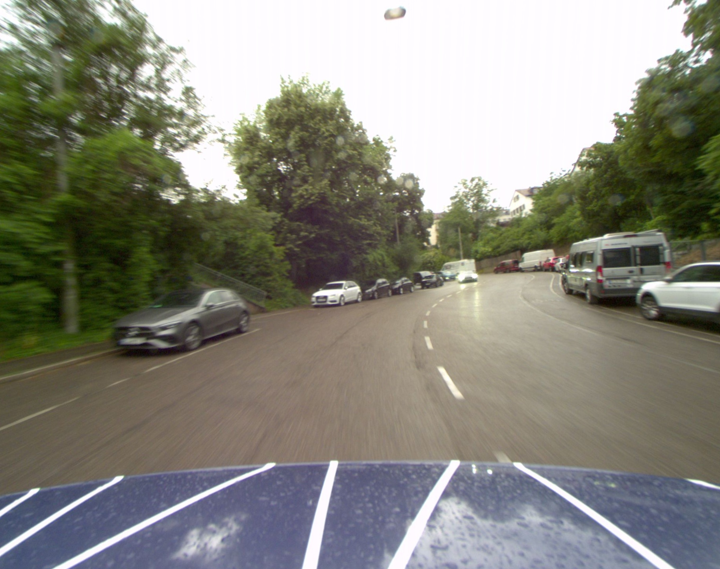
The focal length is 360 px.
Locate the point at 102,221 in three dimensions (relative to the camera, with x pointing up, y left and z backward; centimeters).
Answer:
(185, 764, -1008)

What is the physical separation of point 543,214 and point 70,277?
203 ft

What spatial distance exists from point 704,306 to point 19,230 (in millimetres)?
15695

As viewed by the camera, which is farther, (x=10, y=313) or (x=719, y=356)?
(x=10, y=313)

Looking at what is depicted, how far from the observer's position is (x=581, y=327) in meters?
10.2

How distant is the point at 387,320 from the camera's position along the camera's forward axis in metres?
13.1

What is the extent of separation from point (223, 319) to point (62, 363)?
11.7 ft

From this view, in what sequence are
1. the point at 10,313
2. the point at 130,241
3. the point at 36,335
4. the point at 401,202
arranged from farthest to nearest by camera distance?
the point at 401,202 → the point at 130,241 → the point at 36,335 → the point at 10,313

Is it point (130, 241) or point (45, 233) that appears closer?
point (45, 233)

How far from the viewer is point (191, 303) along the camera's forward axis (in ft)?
32.6

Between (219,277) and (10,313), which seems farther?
(219,277)

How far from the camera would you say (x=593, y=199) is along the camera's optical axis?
31.8 metres

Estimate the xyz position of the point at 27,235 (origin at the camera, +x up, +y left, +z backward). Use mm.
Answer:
(1178, 7956, -8017)

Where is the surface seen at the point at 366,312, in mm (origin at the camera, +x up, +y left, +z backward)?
(-1256, -286, -16519)

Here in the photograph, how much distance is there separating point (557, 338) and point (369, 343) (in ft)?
14.6

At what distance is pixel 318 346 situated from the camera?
887cm

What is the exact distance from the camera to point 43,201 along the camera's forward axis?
30.8 feet

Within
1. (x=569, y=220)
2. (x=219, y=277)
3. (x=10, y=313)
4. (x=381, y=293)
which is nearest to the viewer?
(x=10, y=313)

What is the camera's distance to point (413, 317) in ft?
44.1

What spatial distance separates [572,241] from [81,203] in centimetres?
5558

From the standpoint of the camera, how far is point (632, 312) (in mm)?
12401

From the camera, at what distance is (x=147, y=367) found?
712 cm

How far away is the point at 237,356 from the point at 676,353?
874cm
